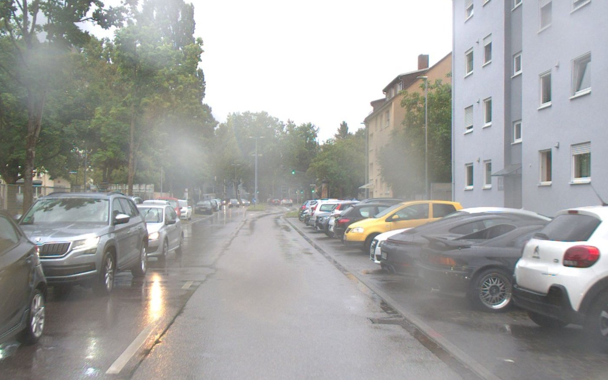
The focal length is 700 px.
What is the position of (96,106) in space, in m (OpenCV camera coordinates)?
(-10.70, -4.12, 35.53)

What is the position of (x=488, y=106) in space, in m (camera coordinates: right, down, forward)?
(8.72, -3.76, 33.23)

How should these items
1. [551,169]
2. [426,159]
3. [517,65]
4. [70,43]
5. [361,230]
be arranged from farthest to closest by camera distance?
[426,159], [517,65], [551,169], [361,230], [70,43]

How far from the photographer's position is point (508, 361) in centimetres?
661

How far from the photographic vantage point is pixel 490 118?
33.3 meters

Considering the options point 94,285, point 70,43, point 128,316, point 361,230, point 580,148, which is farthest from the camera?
point 580,148

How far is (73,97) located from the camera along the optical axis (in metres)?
35.9

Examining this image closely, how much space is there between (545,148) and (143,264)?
17471 millimetres

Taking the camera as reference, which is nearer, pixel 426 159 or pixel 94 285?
pixel 94 285

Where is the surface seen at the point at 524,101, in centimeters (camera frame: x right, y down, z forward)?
(881, -338, 2825)

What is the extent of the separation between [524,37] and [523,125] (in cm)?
338

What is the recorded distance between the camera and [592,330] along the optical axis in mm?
7262

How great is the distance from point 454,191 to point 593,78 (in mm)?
16109

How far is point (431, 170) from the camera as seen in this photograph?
43717 mm

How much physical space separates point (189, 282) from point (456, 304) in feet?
16.1

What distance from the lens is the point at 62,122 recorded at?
1527 inches

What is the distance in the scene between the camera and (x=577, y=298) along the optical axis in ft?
23.6

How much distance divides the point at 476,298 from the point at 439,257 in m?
0.74

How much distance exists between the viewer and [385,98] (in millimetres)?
64405

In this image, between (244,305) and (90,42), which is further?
(90,42)

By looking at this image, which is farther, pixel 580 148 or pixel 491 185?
pixel 491 185

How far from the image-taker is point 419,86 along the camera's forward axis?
150 ft

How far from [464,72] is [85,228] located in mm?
28741
